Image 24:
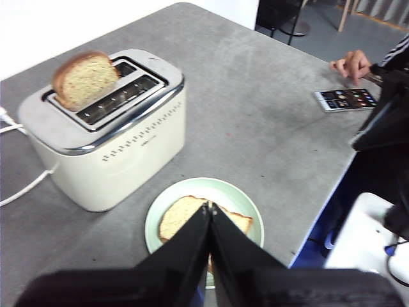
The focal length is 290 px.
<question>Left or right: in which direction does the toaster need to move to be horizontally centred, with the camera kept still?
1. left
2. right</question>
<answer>2.</answer>
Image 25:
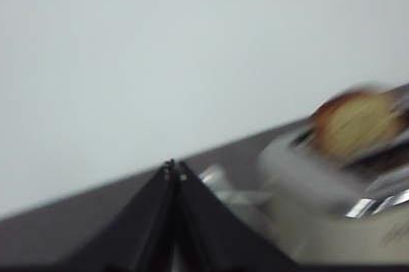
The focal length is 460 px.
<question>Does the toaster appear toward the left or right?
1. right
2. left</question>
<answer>1.</answer>
